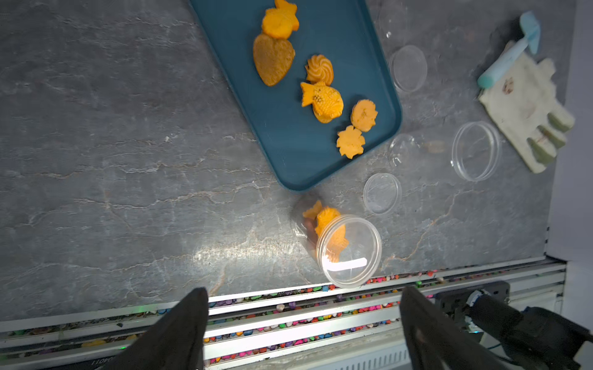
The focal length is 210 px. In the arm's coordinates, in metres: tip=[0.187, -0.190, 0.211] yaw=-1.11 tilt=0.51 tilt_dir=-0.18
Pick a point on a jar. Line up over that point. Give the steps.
Jar: at (330, 230)
Where the gripper would land: (253, 212)
Offset right in the image ≈ 0.058 m
Offset up in the image ≈ 0.002 m
Image right, in the arm's axes = (cos(yaw), sin(yaw)) = (cos(-1.11), sin(-1.11)) = (0.445, -0.896)
Image up, in the arm's axes = (-sin(yaw), cos(yaw)) = (0.896, 0.445)
Move = offset right × image right + offset up × image up = 0.058 × (0.445, -0.896) + 0.002 × (0.896, 0.445) = (0.028, -0.051) m
Goal = tip + move = (0.187, -0.190) + (0.028, -0.051) = (0.215, -0.241) m
Distance to move = √(0.028² + (-0.051)²) = 0.058 m
Already lined up (within 0.02 m)? 0.058 ≥ 0.02, so no
